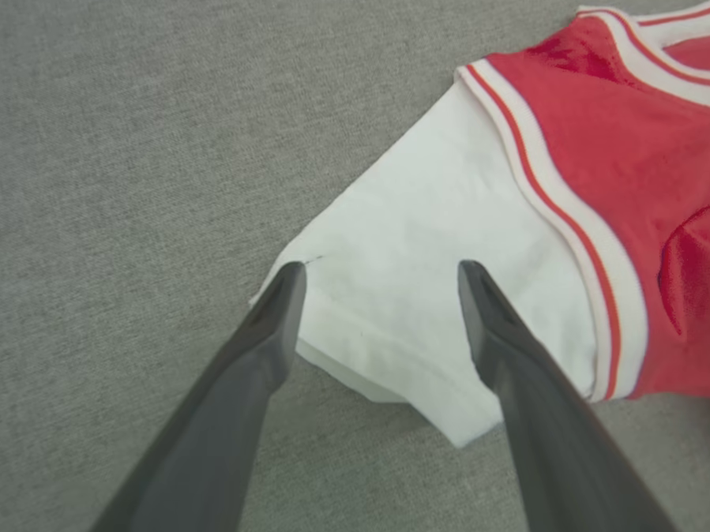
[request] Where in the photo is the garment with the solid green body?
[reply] The body of the garment is red, not green, and it is at the right side of the photo.
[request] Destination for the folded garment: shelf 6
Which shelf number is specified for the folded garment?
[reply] Shelf 6
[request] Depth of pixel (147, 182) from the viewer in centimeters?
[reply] 14.4 cm
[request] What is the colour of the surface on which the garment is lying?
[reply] Grey
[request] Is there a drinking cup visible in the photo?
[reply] No, there is no drinking cup visible.
